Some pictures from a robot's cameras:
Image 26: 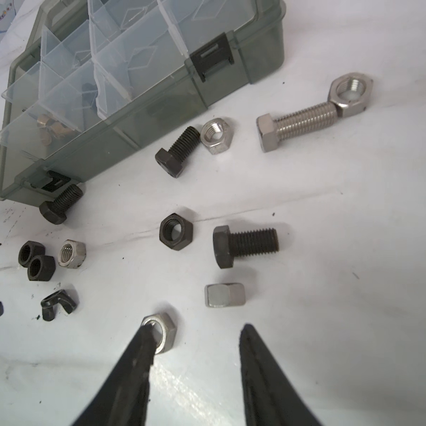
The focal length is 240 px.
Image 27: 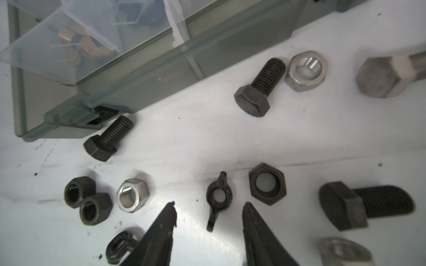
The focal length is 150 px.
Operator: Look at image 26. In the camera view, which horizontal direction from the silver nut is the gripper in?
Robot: left
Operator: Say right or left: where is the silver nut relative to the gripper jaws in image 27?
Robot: left
